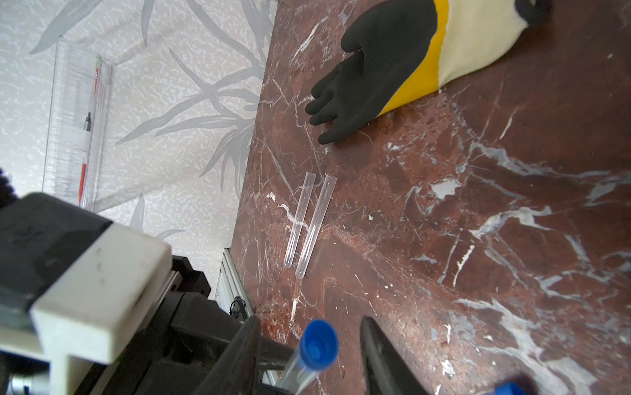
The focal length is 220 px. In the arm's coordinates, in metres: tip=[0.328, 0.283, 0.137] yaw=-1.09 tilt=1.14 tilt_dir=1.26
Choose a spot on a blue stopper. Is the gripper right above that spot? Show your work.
Blue stopper: pixel (318, 346)
Spot straight below the gripper: (309, 325)
Error right in the image ≈ 0.005 m
Error up in the image ≈ -0.006 m
Image right, in the arm's axes = (cos(yaw), sin(yaw)) = (cos(-1.09), sin(-1.09)) = (0.462, -0.887)
Image up, in the arm's axes = (-sin(yaw), cos(yaw)) = (0.887, 0.462)
Move = error right × image right + error up × image up = 0.005 × (0.462, -0.887) + (-0.006) × (0.887, 0.462) = (-0.003, -0.007) m
Target = tip + move = (0.328, 0.283) + (-0.003, -0.007) = (0.325, 0.276) m
Length of the move = √((-0.003)² + (-0.007)²) = 0.008 m
Lined up (within 0.02 m)? 0.008 < 0.02, so yes
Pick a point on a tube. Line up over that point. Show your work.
Tube: pixel (310, 177)
Spot straight below the gripper: (309, 325)
Error right in the image ≈ -0.184 m
Error up in the image ≈ 0.138 m
Image right, in the arm's axes = (cos(yaw), sin(yaw)) = (cos(-1.09), sin(-1.09)) = (0.462, -0.887)
Image up, in the arm's axes = (-sin(yaw), cos(yaw)) = (0.887, 0.462)
Move = error right × image right + error up × image up = -0.184 × (0.462, -0.887) + 0.138 × (0.887, 0.462) = (0.037, 0.227) m
Target = tip + move = (0.328, 0.283) + (0.037, 0.227) = (0.365, 0.510) m
Length of the move = √(0.037² + 0.227²) = 0.230 m
Lined up before the move (within 0.02 m)? 0.230 ≥ 0.02, so no
